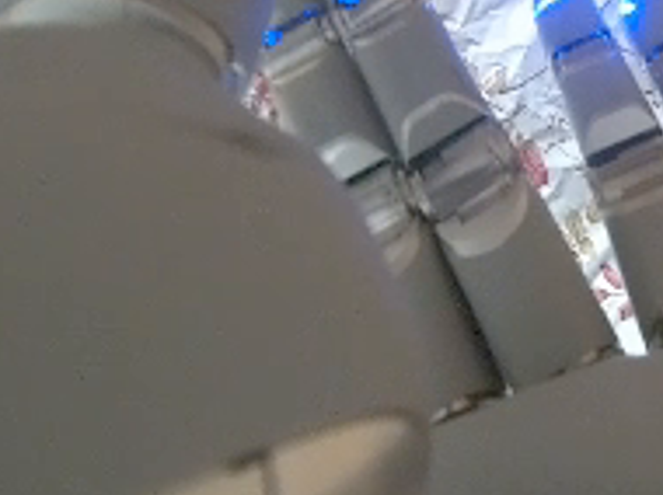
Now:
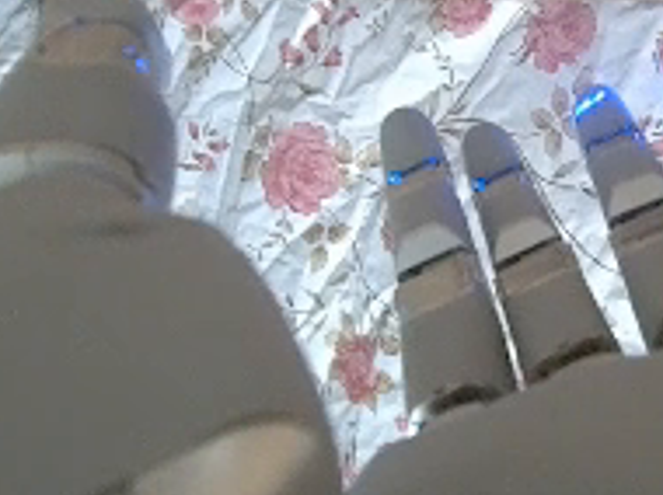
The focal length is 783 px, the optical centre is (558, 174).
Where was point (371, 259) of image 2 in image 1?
hidden
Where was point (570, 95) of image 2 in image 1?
out of view
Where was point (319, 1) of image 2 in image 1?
out of view
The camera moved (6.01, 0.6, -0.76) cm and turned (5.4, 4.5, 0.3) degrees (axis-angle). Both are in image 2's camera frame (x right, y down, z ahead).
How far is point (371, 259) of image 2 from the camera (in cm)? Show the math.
In image 1: hidden, so can't triangulate
Depth ≈ 69.1 cm
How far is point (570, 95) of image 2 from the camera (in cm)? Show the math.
In image 1: out of view, so can't triangulate
Depth ≈ 62.1 cm
